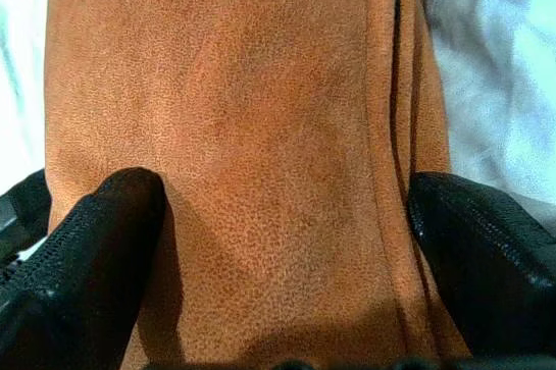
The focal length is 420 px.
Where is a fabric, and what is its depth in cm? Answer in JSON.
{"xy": [244, 58], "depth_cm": 9.8}
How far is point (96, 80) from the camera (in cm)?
12.0
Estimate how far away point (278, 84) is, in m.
0.094
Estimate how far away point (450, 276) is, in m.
0.085
